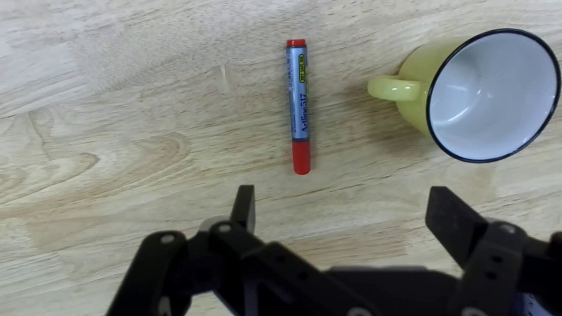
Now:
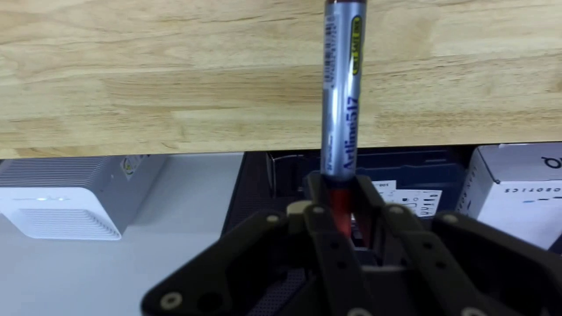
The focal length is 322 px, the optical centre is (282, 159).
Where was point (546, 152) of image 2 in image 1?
out of view
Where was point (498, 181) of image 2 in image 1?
out of view
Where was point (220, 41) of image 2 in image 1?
[291, 213]
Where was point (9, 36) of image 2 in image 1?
[74, 241]
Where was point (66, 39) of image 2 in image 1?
[134, 234]
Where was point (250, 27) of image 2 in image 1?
[320, 197]
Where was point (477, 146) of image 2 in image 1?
hidden
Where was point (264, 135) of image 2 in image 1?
hidden
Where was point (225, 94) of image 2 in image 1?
hidden
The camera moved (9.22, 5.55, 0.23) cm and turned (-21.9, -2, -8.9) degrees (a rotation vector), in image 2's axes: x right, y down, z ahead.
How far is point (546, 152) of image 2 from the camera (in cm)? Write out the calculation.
In image 1: out of view, so can't triangulate
Depth ≈ 68.1 cm
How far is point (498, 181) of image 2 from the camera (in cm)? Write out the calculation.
In image 1: out of view, so can't triangulate
Depth ≈ 64.7 cm
